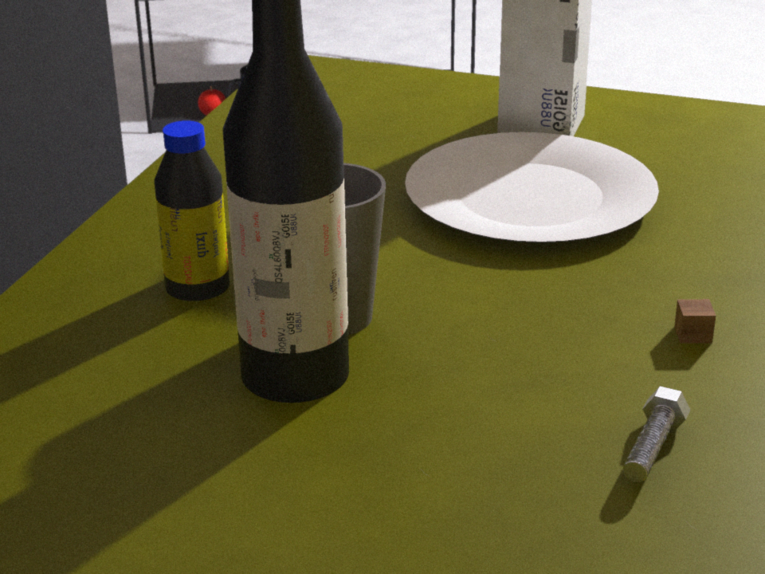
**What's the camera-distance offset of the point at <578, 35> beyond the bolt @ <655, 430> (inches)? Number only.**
15.2

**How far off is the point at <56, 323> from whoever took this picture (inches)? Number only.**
39.7

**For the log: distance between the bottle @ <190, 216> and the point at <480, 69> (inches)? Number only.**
90.2

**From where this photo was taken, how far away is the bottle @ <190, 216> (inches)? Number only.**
39.3

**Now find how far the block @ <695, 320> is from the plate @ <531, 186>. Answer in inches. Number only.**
10.6

